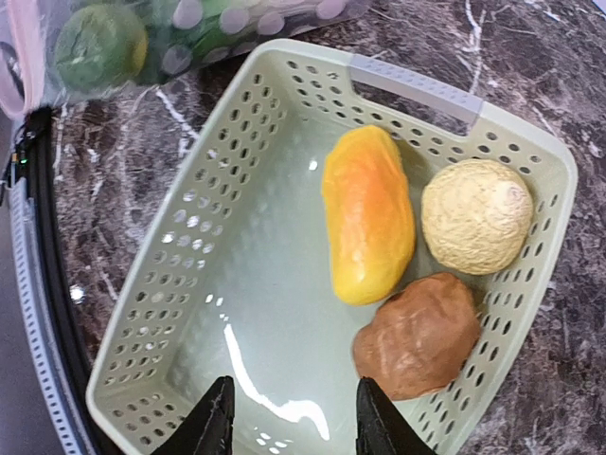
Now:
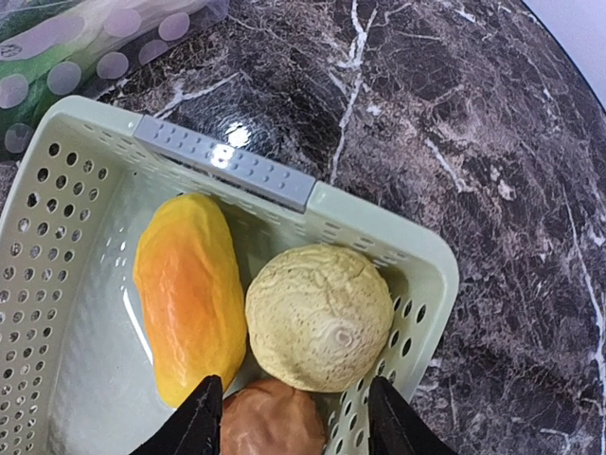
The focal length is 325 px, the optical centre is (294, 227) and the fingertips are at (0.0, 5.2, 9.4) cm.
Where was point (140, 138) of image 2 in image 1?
[355, 67]
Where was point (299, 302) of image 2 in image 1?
[479, 178]
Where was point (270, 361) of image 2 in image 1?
[452, 234]
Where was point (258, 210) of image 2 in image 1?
[424, 140]
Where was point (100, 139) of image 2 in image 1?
[293, 79]
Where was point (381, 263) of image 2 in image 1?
[518, 173]
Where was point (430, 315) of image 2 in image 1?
[560, 202]
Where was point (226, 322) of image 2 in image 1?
[407, 218]
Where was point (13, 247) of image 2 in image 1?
[210, 152]
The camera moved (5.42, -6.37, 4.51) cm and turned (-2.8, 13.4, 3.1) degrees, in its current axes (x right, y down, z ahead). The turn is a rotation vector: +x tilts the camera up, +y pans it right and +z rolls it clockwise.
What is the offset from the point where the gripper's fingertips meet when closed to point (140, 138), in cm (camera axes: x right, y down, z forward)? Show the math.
Match in image 1: (355, 67)
Lens distortion: too large to triangulate
Depth by eye ≈ 12.1 cm
Right of the camera ≈ -6.4 cm
Down from the camera ≈ -3.7 cm
Offset = (right, down, depth) − fingertips = (-6.4, -3.7, 12.1) − (0.0, 5.2, 9.4) = (-6.4, -8.9, 2.7) cm
Would the fingertips close on that exact spot? no
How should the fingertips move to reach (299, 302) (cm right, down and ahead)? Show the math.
Match in image 1: (479, 178)
Lens distortion: too large to triangulate
Depth by eye ≈ 11.6 cm
Right of the camera = (x − centre x) × depth ÷ focal length = (299 − 294) × 11.6 ÷ 325 = 0.2 cm
Down from the camera = (y − centre y) × depth ÷ focal length = (302 − 227) × 11.6 ÷ 325 = 2.7 cm
Offset = (right, down, depth) − fingertips = (0.2, 2.7, 11.6) − (0.0, 5.2, 9.4) = (0.2, -2.5, 2.2) cm
Would the fingertips close on that exact spot? no
